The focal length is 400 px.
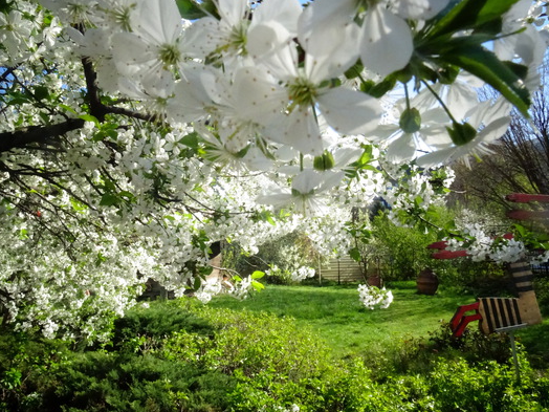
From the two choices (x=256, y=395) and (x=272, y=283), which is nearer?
(x=256, y=395)

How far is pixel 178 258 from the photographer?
2.38m

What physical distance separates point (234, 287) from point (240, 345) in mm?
2004

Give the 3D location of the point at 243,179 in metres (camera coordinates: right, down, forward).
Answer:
(-0.33, -0.28, 4.24)

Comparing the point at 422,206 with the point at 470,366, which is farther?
the point at 470,366

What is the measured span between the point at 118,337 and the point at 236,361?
2.30m

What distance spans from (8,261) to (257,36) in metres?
5.41

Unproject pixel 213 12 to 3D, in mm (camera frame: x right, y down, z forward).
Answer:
(-83, -264, 536)

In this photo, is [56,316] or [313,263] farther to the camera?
[313,263]

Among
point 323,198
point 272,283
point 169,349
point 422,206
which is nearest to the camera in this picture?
point 323,198

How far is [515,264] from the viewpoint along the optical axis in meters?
5.53

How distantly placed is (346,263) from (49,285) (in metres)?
16.5

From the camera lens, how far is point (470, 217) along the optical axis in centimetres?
1491

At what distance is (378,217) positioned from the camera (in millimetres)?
16867

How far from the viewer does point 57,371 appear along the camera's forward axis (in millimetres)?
4364

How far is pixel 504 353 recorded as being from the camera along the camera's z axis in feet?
20.4

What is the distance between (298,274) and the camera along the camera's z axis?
5.20 m

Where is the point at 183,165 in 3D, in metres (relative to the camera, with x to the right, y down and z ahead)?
(-0.52, -0.23, 2.27)

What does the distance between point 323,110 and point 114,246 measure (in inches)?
176

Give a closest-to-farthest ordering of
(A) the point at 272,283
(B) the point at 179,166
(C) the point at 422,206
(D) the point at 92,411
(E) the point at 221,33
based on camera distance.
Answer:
(E) the point at 221,33, (B) the point at 179,166, (C) the point at 422,206, (D) the point at 92,411, (A) the point at 272,283

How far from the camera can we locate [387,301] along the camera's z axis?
420cm

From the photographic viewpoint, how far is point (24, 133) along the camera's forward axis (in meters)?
2.13

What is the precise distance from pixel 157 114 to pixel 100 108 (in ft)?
5.33
